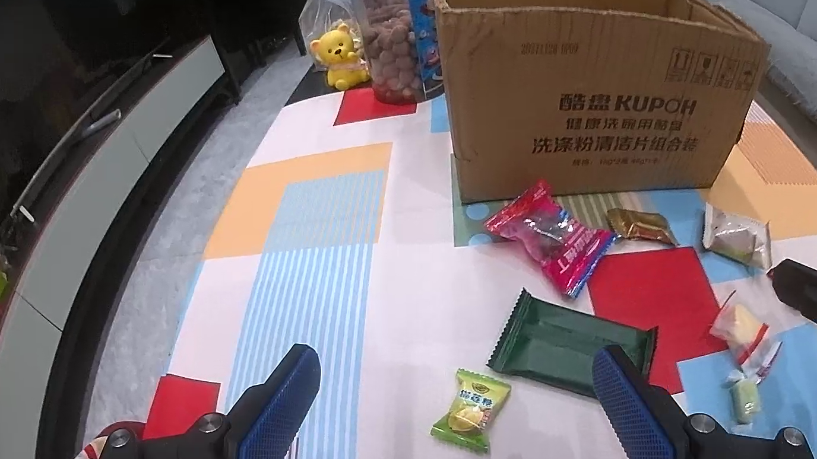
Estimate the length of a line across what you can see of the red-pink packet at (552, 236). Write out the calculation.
True size ≈ 7.0 cm
Edge pixels: (509, 204), (594, 268)
Size in the image = √((594 - 509)² + (268 - 204)²) = 106 px
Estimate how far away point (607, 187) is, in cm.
27.0
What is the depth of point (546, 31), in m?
0.17
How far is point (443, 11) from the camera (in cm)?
16.2
